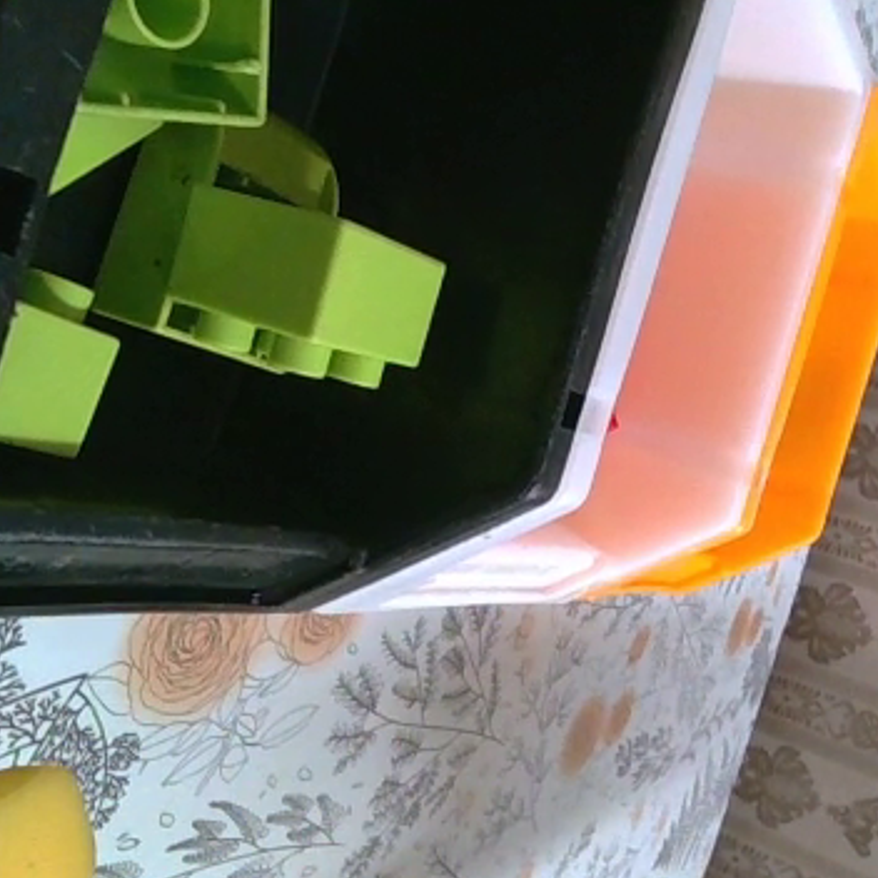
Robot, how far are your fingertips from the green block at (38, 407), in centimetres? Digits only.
9.3
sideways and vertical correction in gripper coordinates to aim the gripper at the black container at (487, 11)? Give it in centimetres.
1.5 left, then 6.6 up
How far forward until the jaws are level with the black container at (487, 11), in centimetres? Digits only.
14.8
